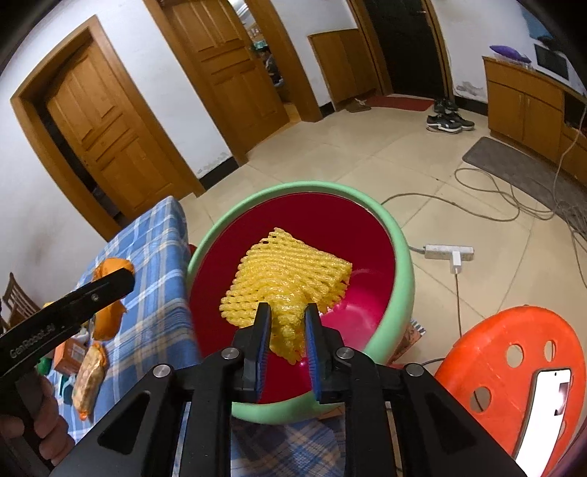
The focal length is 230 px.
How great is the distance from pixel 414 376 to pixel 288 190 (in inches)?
9.28

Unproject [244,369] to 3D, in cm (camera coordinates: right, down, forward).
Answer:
(-1.6, 4.2, 7.2)

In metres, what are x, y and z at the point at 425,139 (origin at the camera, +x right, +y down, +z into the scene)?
(0.894, -0.728, 1.154)

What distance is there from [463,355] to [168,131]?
1.937 meters

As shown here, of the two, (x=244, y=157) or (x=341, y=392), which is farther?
(x=244, y=157)

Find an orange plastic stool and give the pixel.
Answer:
(514,371)

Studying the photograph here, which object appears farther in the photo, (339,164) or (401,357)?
(339,164)

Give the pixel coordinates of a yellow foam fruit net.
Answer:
(286, 275)

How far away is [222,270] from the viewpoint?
0.293m

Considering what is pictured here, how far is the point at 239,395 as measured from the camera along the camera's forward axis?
6.4cm

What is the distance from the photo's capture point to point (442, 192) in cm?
84.1

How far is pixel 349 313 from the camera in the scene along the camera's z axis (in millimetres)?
374

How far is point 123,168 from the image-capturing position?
5.152ft

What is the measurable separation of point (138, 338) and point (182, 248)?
139 mm

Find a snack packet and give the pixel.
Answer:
(88, 378)

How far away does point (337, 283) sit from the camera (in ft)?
0.462

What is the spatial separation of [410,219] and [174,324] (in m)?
0.907

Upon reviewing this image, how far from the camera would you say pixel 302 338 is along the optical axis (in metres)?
0.120

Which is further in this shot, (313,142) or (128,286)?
(313,142)

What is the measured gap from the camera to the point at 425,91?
1.617 metres

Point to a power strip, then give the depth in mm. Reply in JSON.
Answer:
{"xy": [449, 253], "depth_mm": 625}
